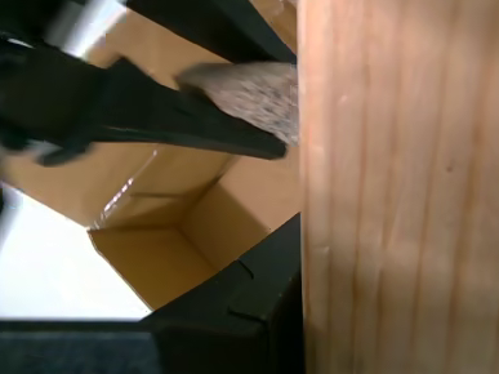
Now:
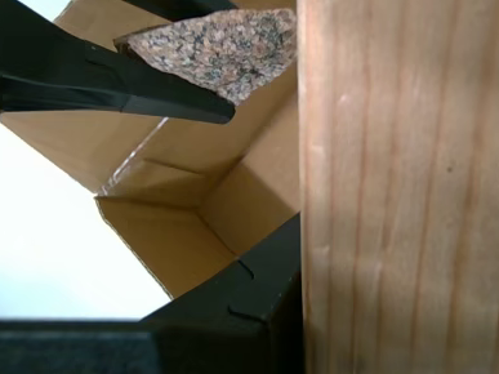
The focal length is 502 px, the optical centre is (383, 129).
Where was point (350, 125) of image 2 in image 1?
moved
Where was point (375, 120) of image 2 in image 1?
moved
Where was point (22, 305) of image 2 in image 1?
[14, 308]
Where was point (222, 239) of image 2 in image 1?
[201, 251]
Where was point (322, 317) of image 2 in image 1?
on the gripper
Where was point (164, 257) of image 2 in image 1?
[151, 279]
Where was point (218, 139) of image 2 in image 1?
[197, 167]
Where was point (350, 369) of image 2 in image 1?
moved
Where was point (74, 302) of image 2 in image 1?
[64, 305]
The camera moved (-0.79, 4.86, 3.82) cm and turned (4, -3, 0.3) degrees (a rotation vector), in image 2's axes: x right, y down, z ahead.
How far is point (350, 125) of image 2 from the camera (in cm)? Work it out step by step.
Same point in image 1: it moved, so can't triangulate
Estimated depth ≈ 6.1 cm
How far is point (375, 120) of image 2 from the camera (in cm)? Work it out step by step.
Same point in image 1: it moved, so can't triangulate
Estimated depth ≈ 6.0 cm
